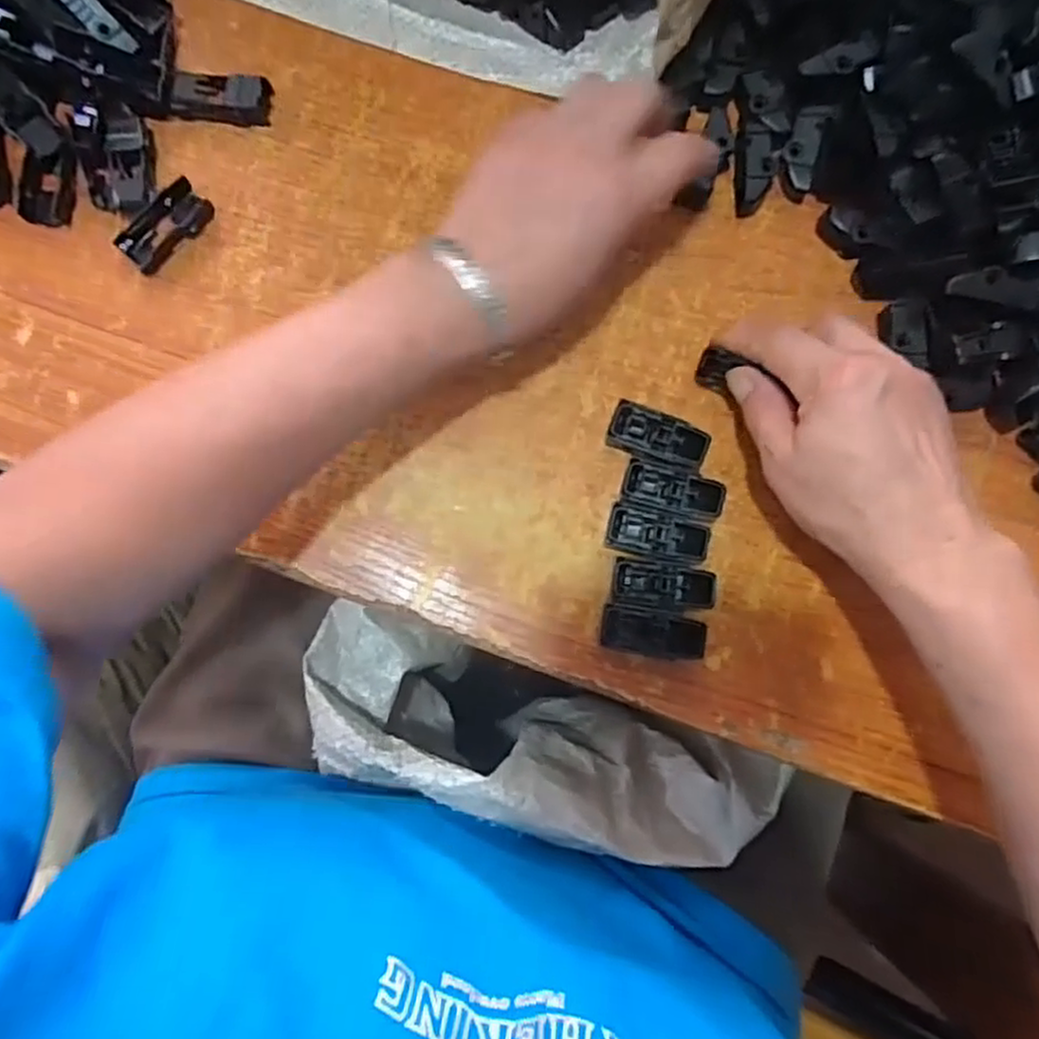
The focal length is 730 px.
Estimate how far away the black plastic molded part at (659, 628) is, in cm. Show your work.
Edge pixels: (599, 625), (706, 642)
Real span ≈ 5.3 cm
Span in the image = √((706 - 599)² + (642 - 625)²) = 108 px
Depth = focal length · real span / span in the image = 730 · 5.3 / 108 = 35.8 cm
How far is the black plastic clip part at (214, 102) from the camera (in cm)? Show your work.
Edge pixels: (169, 94), (272, 103)
Real span ≈ 5.8 cm
Span in the image = √((272 - 169)² + (103 - 94)²) = 103 px
Depth = focal length · real span / span in the image = 730 · 5.8 / 103 = 41.1 cm
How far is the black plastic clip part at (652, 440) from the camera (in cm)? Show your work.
Edge pixels: (610, 420), (707, 454)
Real span ≈ 5.2 cm
Span in the image = √((707 - 610)² + (454 - 420)²) = 103 px
Depth = focal length · real span / span in the image = 730 · 5.2 / 103 = 36.9 cm
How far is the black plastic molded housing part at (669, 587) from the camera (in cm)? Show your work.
Edge pixels: (612, 579), (715, 594)
Real span ≈ 5.2 cm
Span in the image = √((715 - 612)² + (594 - 579)²) = 104 px
Depth = focal length · real span / span in the image = 730 · 5.2 / 104 = 36.5 cm
